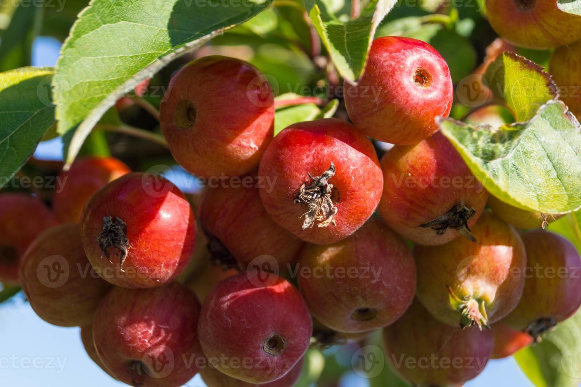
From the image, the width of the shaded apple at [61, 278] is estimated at 32 mm.
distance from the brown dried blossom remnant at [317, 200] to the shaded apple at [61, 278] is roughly 89 mm
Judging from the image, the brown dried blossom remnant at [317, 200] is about 18 mm long.
